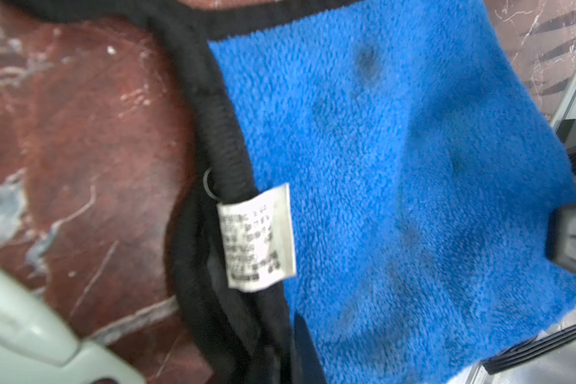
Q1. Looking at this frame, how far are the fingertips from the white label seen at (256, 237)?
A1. Approximately 3.9cm.

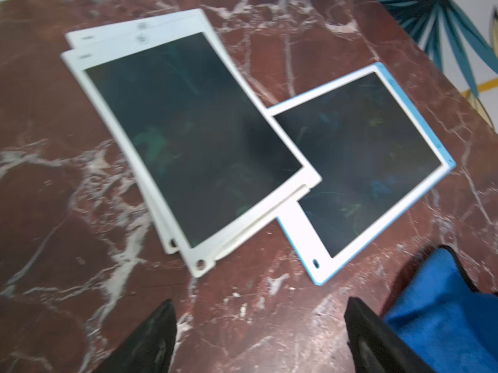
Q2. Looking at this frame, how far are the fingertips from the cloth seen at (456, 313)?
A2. Approximately 24.4cm.

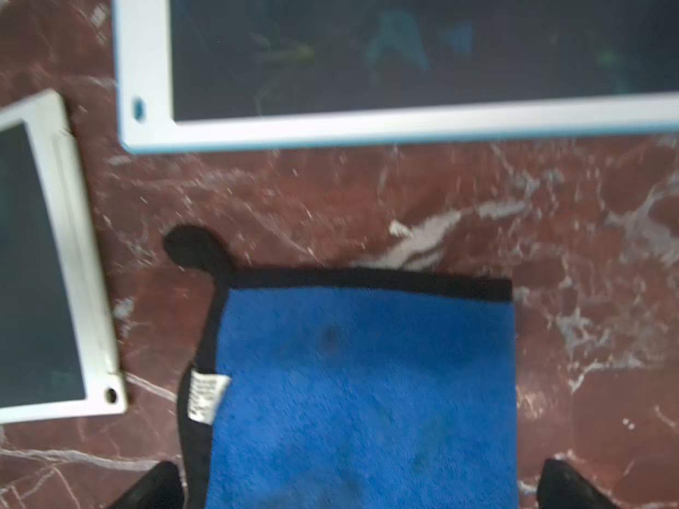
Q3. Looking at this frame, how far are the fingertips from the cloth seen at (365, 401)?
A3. Approximately 6.4cm.

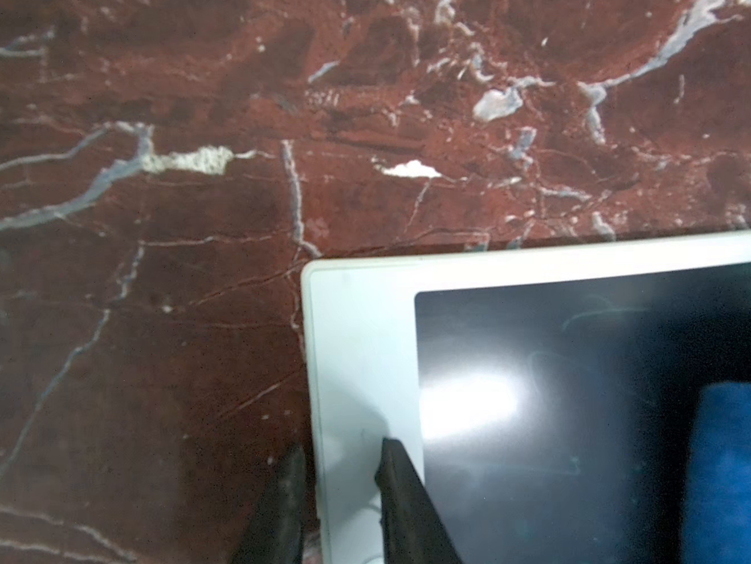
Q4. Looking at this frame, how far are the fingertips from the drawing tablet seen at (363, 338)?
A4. Approximately 2.8cm.

